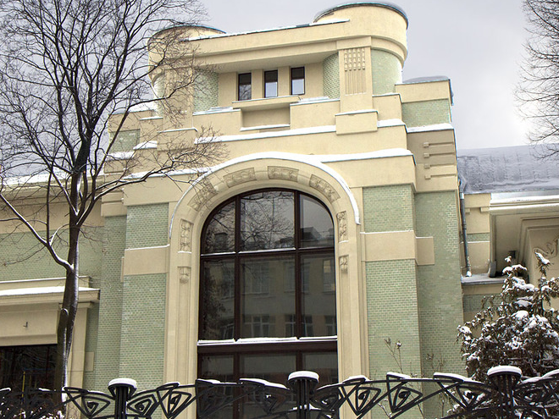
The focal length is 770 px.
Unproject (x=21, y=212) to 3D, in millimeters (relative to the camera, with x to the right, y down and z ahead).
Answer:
(-8300, 81, 24626)

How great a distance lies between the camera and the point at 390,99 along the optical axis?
2191cm

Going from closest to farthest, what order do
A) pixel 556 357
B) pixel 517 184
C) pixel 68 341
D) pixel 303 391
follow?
pixel 303 391
pixel 556 357
pixel 68 341
pixel 517 184

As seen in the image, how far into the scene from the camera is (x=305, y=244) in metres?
20.7

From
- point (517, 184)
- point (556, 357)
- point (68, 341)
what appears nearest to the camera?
point (556, 357)

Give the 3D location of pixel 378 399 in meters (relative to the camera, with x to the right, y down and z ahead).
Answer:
(1.16, 2.25, 9.09)

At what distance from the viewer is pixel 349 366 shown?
61.7ft

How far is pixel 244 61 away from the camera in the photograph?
23.4 m

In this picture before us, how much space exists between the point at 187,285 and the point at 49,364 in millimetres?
5447

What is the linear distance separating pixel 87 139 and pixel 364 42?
8800mm

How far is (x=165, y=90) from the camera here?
22.0m

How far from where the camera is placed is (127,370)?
66.7 feet

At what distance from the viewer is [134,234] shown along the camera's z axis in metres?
21.7

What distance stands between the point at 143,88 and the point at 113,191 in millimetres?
4317

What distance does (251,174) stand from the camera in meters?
21.0

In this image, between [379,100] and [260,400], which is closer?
[260,400]

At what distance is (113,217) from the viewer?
2330 centimetres

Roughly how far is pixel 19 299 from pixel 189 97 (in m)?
7.76

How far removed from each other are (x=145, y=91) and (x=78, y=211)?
3.61 meters

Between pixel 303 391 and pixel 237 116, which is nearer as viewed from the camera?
pixel 303 391

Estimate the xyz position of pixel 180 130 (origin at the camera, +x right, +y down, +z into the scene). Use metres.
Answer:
(-2.86, -2.28, 22.22)

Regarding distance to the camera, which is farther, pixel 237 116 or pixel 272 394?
pixel 237 116

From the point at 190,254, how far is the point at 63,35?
6603 millimetres
